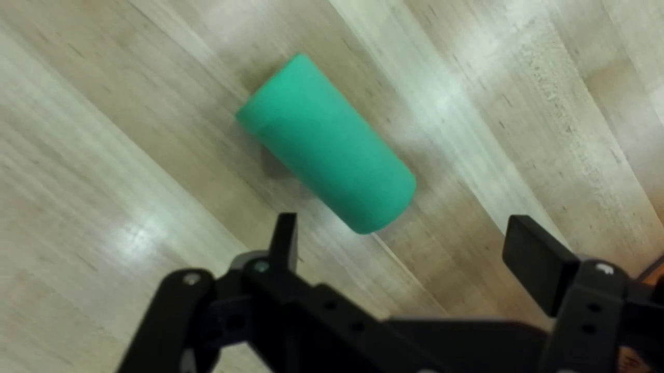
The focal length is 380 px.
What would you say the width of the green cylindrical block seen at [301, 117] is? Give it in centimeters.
3.6 centimeters

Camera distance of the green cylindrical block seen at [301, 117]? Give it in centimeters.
14.3 centimeters

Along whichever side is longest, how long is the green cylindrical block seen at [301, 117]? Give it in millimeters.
76 millimeters

